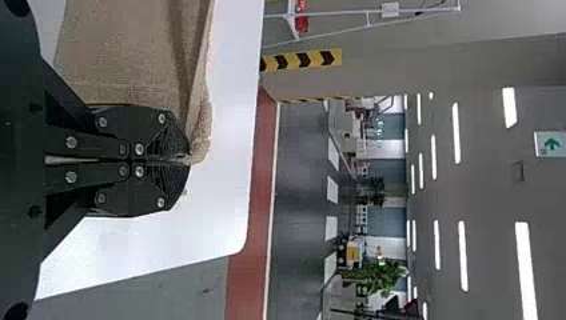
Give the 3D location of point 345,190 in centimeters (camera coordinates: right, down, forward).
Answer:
(196.8, 106.7, 989.7)

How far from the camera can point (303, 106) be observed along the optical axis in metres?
4.60

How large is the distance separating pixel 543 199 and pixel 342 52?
2.61 metres

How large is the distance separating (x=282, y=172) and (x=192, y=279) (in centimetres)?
193.6

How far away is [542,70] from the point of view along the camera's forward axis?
7.278ft

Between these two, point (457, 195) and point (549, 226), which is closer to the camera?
point (549, 226)

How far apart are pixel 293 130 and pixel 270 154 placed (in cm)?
96.0

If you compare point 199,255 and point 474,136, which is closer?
point 199,255

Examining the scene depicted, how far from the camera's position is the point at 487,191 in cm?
438.6

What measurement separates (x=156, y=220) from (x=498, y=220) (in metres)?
4.83

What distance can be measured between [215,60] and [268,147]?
8.710 feet

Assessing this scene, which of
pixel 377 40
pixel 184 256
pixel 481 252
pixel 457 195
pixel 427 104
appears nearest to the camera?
pixel 184 256

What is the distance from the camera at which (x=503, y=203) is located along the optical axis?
12.563ft

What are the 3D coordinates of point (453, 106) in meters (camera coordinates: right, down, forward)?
(3.578, -1.141, 6.213)

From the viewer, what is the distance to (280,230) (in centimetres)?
349.1

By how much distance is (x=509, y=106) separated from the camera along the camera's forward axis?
3.63 meters

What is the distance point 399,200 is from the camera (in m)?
13.33

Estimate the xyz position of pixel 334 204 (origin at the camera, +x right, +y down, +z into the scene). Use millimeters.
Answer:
(1246, 1219, 7693)

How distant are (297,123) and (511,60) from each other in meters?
2.60

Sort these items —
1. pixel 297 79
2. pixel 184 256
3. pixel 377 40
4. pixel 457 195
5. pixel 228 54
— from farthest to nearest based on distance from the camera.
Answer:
pixel 457 195
pixel 297 79
pixel 377 40
pixel 228 54
pixel 184 256

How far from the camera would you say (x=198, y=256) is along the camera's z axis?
16.92 inches

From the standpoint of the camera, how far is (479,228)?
185.77 inches

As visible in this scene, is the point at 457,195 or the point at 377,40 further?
the point at 457,195
